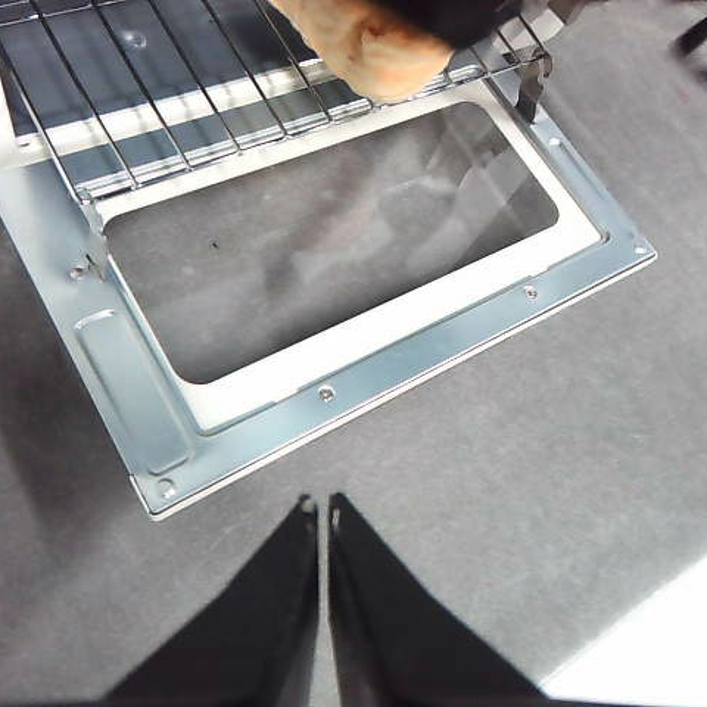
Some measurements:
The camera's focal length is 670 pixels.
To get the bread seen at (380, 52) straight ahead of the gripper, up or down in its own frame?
Move up.
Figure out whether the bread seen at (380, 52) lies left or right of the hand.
Right for the bread seen at (380, 52).
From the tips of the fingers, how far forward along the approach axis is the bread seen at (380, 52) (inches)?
Estimated 5.3 in.
